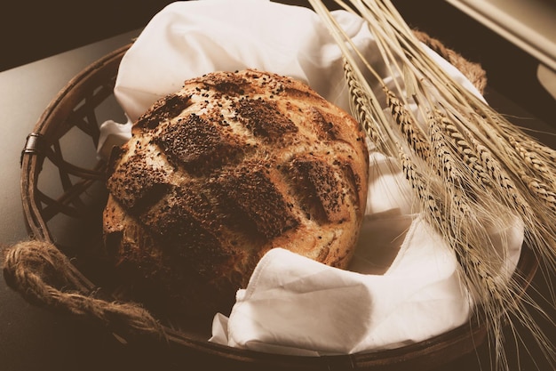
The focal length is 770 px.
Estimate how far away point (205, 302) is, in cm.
54.5
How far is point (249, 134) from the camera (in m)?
0.563
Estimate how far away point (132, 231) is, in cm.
55.5
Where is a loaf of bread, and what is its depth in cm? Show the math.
Position in the image: (231, 187)
Edges: (107, 249), (357, 125)
Apparent span = √((357 - 107)² + (249 - 125)²) = 279 px
Real span ≈ 20.0 cm
Depth = focal length × real span / apparent span = 770 × 20.0 / 279 = 55.2 cm
